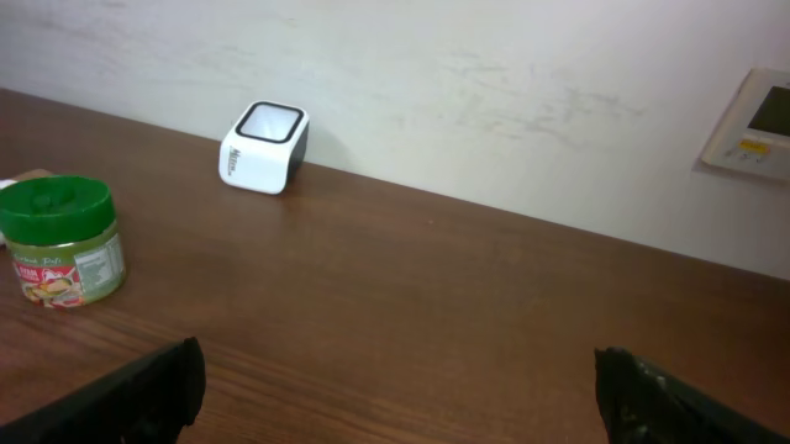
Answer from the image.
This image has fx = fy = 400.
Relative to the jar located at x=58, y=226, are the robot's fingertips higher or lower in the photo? lower
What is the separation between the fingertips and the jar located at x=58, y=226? 29.2 cm
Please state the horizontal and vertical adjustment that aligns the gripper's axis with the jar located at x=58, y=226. 23.1 cm left and 4.6 cm down
